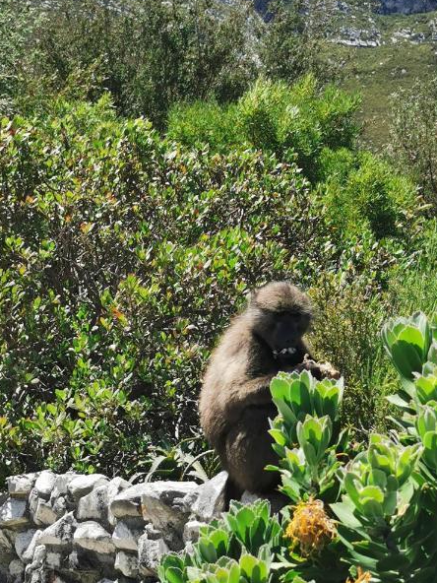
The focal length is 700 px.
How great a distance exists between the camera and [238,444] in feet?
12.2

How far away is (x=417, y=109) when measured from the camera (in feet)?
45.8

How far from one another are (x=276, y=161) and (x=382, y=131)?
3072 centimetres

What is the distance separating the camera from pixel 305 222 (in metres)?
7.35

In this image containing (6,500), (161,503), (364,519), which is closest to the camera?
(364,519)

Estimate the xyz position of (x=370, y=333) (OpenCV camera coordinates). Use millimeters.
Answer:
(1025, 281, 4683)

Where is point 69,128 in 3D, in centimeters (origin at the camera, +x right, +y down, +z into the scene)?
(-158, -172, 777)

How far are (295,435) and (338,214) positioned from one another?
20.7ft

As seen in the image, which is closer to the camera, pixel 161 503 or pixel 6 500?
pixel 161 503

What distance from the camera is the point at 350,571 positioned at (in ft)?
5.98

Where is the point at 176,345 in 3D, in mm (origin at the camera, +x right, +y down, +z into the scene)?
(-321, 417, 5449)

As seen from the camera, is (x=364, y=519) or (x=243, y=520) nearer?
(x=364, y=519)

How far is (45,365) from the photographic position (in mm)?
6106

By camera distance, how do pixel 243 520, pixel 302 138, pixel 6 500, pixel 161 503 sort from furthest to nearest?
1. pixel 302 138
2. pixel 6 500
3. pixel 161 503
4. pixel 243 520

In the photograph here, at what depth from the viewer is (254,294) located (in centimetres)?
439

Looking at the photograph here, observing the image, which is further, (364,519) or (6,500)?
(6,500)

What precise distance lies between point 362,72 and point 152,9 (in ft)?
147

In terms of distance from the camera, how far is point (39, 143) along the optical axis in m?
7.07

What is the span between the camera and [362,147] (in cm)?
1331

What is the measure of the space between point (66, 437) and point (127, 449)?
1.47ft

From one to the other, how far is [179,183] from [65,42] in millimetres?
11634

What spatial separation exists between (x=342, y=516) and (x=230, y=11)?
1885 cm

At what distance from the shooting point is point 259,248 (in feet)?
20.3
